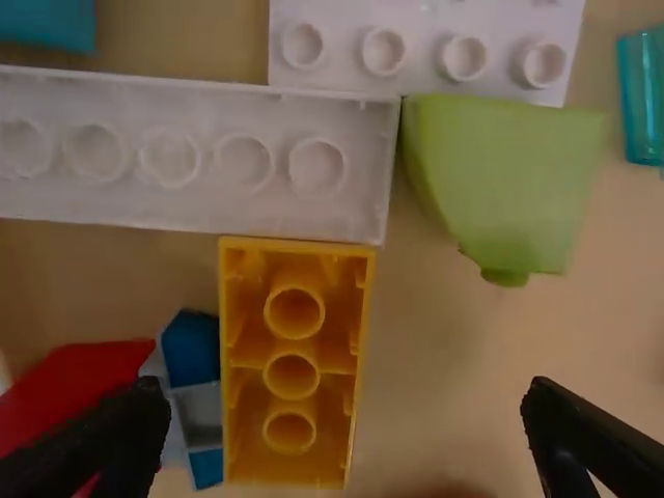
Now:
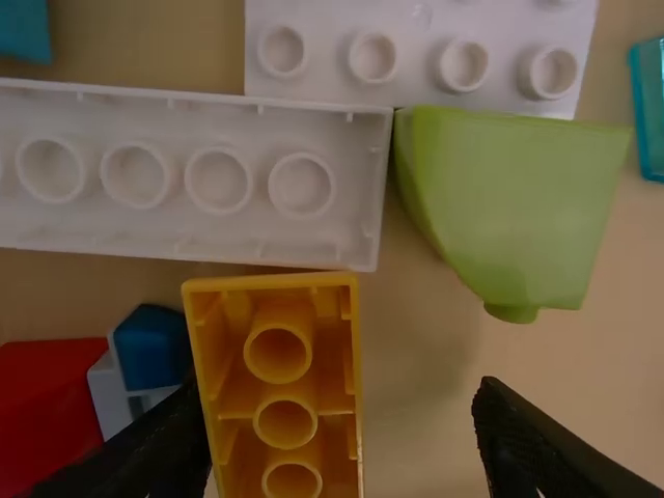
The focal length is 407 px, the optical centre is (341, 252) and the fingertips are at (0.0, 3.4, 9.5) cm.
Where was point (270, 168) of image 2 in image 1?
[290, 151]
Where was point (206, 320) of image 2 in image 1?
[236, 274]
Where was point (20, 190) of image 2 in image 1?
[65, 170]
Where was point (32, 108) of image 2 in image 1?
[78, 96]
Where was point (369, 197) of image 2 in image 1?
[379, 177]
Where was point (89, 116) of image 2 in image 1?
[129, 104]
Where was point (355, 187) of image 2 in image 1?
[366, 168]
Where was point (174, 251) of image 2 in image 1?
[204, 225]
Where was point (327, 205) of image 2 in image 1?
[341, 185]
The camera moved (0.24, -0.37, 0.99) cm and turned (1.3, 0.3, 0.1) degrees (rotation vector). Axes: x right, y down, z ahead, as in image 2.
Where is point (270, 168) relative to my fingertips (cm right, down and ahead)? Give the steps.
In image 1: (290, 151)
Lens distortion: small
Without the rotation = (290, 151) rotated by (-1.3, -0.3, -0.1) degrees = (288, 161)
Shift in x = 288 - 270 = 18 px
Pixels from centre = 288 - 341 = -53 px
Depth = (focal length × move right - pixels from centre × move ahead) / shift = (407 × 0.24 - (-53) × 0.99) / 18 = (97.68 - (-52.47)) / 18 = 150.15 / 18 = 8.3 cm
Right of the camera = (x - centre x) × depth / focal length = (270 - 341) × 8.3 / 407 = -1.4 cm
Down from the camera = (y - centre y) × depth / focal length = (168 - 252) × 8.3 / 407 = -1.7 cm
Offset = (right, down, depth) - fingertips = (-1.4, -1.7, 8.3) - (0.0, 3.4, 9.5) = (-1.4, -5.1, -1.2) cm
Would closing now pinch that exact spot? no
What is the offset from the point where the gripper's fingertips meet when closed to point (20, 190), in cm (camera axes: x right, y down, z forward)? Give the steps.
In image 1: (65, 170)
Lens distortion: small
Without the rotation = (65, 170) rotated by (-1.3, -0.3, -0.1) degrees = (63, 180)
Shift in x = 63 - 20 = 43 px
Pixels from centre = 63 - 341 = -278 px
Depth = (focal length × move right - pixels from centre × move ahead) / shift = (407 × 0.24 - (-278) × 0.99) / 43 = (97.68 - (-275.22)) / 43 = 372.9 / 43 = 8.7 cm
Right of the camera = (x - centre x) × depth / focal length = (20 - 341) × 8.7 / 407 = -6.9 cm
Down from the camera = (y - centre y) × depth / focal length = (190 - 252) × 8.7 / 407 = -1.3 cm
Offset = (right, down, depth) - fingertips = (-6.9, -1.3, 8.7) - (0.0, 3.4, 9.5) = (-6.9, -4.7, -0.8) cm
Would closing now pinch that exact spot? no
